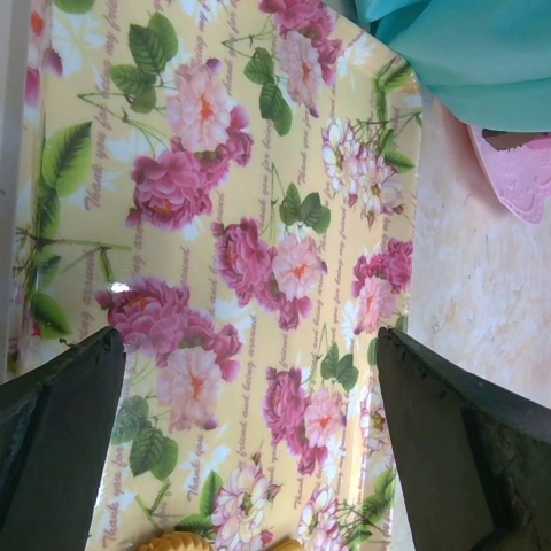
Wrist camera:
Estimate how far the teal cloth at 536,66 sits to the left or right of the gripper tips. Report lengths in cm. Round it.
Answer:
11 centimeters right.
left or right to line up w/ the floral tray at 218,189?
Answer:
Left.
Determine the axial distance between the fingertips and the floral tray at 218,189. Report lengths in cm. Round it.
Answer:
7 centimeters.
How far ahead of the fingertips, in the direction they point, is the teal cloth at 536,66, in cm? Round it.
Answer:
11 centimeters.
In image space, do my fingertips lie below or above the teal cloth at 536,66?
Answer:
Below.
